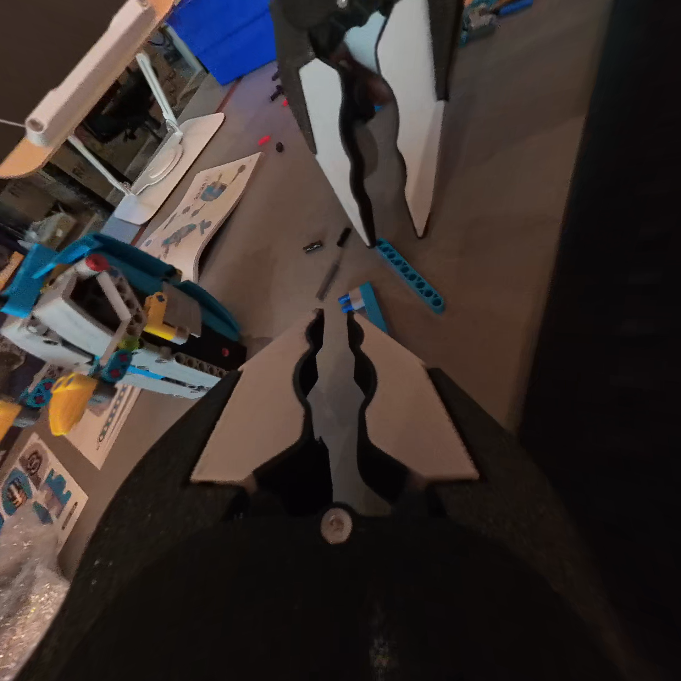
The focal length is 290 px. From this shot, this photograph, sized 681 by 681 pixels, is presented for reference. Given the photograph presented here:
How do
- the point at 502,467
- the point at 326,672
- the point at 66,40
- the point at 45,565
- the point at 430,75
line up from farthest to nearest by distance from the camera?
1. the point at 66,40
2. the point at 45,565
3. the point at 430,75
4. the point at 502,467
5. the point at 326,672

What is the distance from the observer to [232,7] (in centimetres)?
40.2

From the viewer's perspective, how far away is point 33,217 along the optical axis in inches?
114.47

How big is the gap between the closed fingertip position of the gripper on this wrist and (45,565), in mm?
251

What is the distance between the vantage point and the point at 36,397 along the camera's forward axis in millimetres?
147

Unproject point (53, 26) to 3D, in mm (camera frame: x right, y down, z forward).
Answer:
(-306, -334, 304)

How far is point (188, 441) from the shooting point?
7.1 centimetres

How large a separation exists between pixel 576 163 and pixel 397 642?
8.61 inches

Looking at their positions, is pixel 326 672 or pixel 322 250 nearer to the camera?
pixel 326 672

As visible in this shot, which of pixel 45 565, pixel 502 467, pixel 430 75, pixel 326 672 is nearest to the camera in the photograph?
pixel 326 672

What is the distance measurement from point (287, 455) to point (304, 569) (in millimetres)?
25

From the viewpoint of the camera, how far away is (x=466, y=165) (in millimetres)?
198

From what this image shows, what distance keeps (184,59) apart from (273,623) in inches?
190.38

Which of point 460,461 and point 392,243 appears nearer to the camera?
point 460,461

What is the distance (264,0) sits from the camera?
38.3cm

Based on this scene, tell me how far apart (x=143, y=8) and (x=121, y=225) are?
27.7cm

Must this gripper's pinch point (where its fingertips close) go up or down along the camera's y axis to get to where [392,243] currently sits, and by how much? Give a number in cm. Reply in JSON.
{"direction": "up", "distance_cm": 5.3}

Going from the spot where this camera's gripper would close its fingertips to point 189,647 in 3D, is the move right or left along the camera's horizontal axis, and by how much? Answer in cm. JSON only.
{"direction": "left", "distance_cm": 2.1}

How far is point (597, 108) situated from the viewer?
0.508 feet

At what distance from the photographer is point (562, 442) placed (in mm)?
102

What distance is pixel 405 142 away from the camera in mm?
149

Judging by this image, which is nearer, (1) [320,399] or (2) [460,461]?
(2) [460,461]

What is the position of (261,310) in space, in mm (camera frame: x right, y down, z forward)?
(-65, -24, 235)

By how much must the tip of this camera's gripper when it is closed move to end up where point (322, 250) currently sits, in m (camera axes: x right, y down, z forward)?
(-0.014, -0.057, 0.077)

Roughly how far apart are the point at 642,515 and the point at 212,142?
576mm

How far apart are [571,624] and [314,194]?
291 millimetres

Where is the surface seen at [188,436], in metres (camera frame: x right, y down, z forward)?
(-0.038, 0.024, 0.072)
